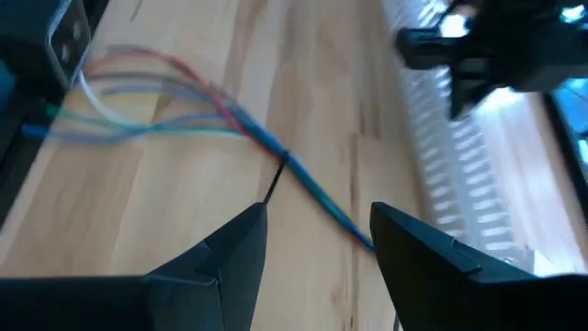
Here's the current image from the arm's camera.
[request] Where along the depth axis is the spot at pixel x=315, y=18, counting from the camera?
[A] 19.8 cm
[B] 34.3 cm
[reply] B
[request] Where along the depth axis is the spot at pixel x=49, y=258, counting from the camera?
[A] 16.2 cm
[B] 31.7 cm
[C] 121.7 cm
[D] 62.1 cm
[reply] A
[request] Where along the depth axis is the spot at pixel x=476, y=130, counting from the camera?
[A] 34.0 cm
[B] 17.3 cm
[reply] A
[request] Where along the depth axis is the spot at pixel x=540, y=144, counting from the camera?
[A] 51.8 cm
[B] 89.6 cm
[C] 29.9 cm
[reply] A
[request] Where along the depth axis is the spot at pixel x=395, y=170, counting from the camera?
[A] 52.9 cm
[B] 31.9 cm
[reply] B
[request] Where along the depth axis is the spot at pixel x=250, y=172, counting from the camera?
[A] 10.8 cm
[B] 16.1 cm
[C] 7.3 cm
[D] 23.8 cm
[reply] D
